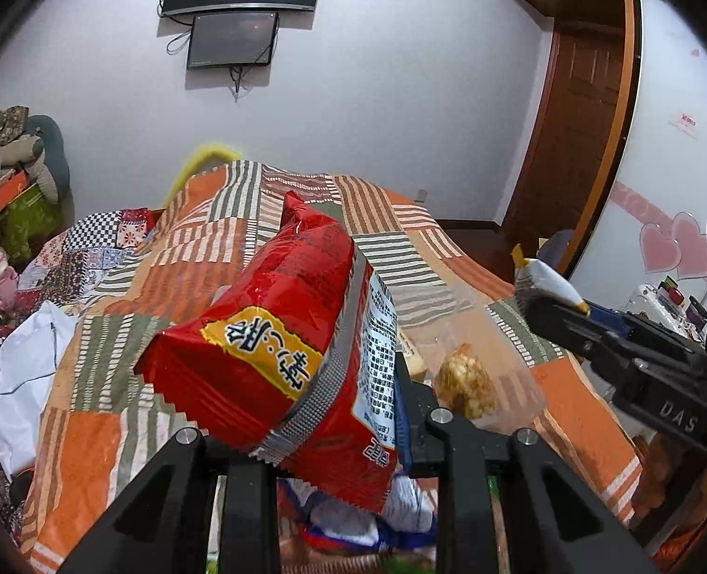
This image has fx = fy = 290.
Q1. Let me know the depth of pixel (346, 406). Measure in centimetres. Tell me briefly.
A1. In this image, the depth of pixel (346, 406) is roughly 6.9 centimetres.

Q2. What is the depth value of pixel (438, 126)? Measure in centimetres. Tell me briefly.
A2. Pixel (438, 126) is at a depth of 150.2 centimetres.

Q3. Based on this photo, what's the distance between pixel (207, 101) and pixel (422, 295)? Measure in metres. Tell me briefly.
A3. Straight-line distance, pixel (207, 101) to pixel (422, 295): 1.321 metres.

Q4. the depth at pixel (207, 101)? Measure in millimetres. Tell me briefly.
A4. From the lens, pixel (207, 101) is about 1008 millimetres away.

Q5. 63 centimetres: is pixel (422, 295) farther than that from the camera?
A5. No.

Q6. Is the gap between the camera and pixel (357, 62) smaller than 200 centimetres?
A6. Yes.

